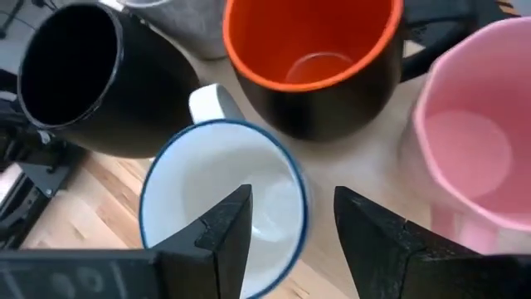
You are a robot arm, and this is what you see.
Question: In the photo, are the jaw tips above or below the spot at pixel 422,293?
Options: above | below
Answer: above

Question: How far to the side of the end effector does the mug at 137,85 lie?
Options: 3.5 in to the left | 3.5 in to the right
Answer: 3.5 in to the left

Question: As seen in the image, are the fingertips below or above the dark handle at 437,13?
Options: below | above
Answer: below

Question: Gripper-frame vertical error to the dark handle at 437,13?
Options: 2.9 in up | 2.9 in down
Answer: 2.9 in up

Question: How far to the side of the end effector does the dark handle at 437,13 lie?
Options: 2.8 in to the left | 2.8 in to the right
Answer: 2.8 in to the right

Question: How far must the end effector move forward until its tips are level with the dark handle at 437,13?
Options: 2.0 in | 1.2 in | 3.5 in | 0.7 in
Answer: 2.0 in

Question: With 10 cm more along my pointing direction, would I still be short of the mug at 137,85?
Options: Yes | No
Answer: No

